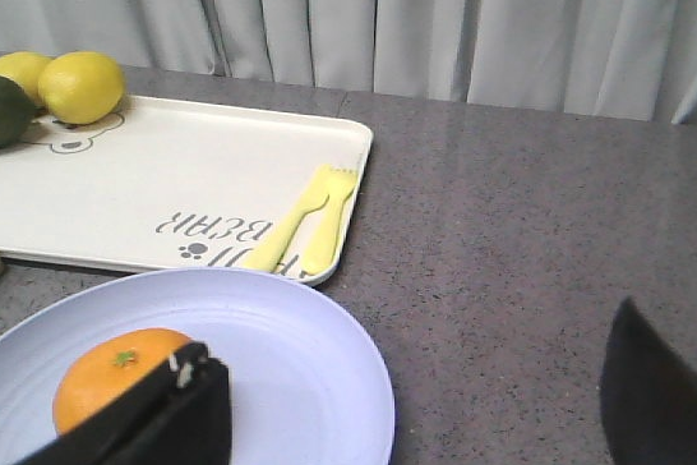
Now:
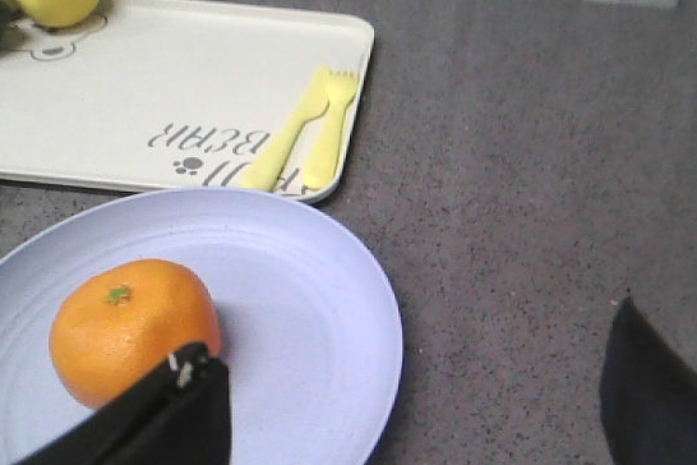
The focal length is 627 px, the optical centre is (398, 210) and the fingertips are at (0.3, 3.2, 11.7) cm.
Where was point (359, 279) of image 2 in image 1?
[353, 356]
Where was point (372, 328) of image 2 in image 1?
[364, 405]
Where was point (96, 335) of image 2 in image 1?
[101, 395]
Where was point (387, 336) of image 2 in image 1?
[379, 412]
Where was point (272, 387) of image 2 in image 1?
[265, 462]
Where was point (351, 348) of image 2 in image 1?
[344, 425]
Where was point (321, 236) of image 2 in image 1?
[317, 315]
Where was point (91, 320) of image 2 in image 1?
[96, 380]
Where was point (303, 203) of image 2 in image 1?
[300, 284]
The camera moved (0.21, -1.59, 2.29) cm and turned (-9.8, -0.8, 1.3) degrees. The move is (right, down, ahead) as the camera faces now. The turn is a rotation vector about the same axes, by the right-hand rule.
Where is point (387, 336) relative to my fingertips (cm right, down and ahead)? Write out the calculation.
In image 1: (379, 412)
Lens distortion: small
With the camera's turn undone = (379, 412) rotated by (9.8, 0.8, -1.3) degrees = (392, 299)
Parallax in y = 299 - 336 = -37 px
Pixels from centre = 299 - 210 = 89 px
Depth = (focal length * move down - pixels from centre * move ahead) / parallax = (627 * (-1.59) - 89 * 2.29) / (-37) = (-996.93 - 203.81) / (-37) = -1200.74 / (-37) = 32.5 cm
Right of the camera = (x - centre x) * depth / focal length = (387 - 398) * 32.5 / 627 = -0.6 cm
Down from the camera = (y - centre y) * depth / focal length = (336 - 210) * 32.5 / 627 = 6.5 cm
Offset = (right, down, depth) - fingertips = (-0.6, 6.5, 32.5) - (0.3, 3.2, 11.7) = (-0.9, 3.3, 20.8) cm
Would closing now pinch that exact spot? no
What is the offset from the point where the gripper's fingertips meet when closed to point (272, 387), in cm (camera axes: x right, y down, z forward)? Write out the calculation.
In image 1: (265, 462)
Lens distortion: small
With the camera's turn undone = (265, 462) rotated by (9.8, 0.8, -1.3) degrees = (285, 347)
Parallax in y = 347 - 387 = -40 px
Pixels from centre = 347 - 210 = 137 px
Depth = (focal length * move down - pixels from centre * move ahead) / parallax = (627 * (-1.59) - 137 * 2.29) / (-40) = (-996.93 - 313.73) / (-40) = -1310.66 / (-40) = 32.8 cm
Right of the camera = (x - centre x) * depth / focal length = (272 - 398) * 32.8 / 627 = -6.6 cm
Down from the camera = (y - centre y) * depth / focal length = (387 - 210) * 32.8 / 627 = 9.3 cm
Offset = (right, down, depth) - fingertips = (-6.6, 9.3, 32.8) - (0.3, 3.2, 11.7) = (-6.9, 6.1, 21.1) cm
Would closing now pinch that exact spot? no
